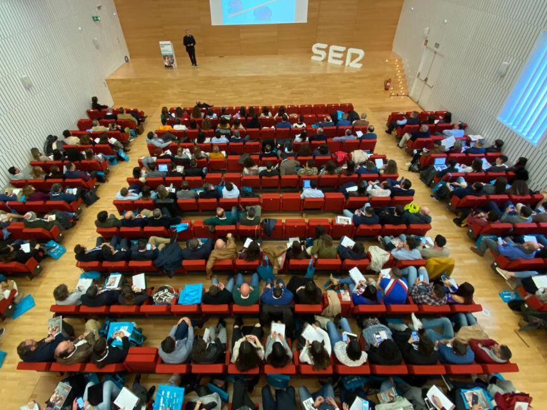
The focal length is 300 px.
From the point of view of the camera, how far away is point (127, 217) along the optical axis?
5691 millimetres

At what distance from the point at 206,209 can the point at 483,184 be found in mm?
6051

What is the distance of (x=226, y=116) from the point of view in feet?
30.0

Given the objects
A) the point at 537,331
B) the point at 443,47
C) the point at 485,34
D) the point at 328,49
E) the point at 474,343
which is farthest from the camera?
the point at 328,49

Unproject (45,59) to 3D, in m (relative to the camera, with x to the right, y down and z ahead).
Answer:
(-6.81, -4.36, 8.32)

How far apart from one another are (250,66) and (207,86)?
2147mm

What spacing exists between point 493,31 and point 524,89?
1916 millimetres

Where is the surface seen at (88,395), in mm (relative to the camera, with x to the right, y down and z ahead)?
(-2349, 2393, 3816)

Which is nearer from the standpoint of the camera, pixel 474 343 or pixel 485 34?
pixel 474 343

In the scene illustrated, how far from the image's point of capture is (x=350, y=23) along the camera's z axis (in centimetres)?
1308

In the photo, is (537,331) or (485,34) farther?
(485,34)

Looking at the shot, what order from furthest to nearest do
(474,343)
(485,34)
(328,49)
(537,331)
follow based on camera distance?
(328,49), (485,34), (537,331), (474,343)

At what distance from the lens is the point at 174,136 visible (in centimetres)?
850

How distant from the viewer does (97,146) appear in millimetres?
8176

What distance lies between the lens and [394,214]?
6120 millimetres

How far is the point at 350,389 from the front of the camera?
416cm

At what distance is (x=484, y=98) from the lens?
859 cm

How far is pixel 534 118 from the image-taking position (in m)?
7.34

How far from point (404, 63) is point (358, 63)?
1.90m

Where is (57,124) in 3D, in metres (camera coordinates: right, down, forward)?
(-6.72, -2.50, 8.79)

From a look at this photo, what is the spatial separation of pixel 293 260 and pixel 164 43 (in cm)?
1141

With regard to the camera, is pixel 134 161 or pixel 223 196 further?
pixel 134 161

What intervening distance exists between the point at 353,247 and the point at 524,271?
9.48 ft
